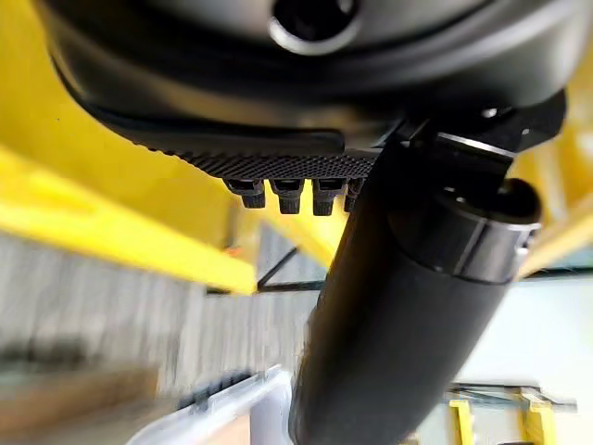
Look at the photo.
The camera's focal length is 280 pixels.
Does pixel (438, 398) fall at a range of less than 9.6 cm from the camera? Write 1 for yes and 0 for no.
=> 1
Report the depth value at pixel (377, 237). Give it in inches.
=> 2.4 in
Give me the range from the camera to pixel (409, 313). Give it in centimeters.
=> 6.2 cm
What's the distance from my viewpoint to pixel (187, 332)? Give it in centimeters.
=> 90.5 cm
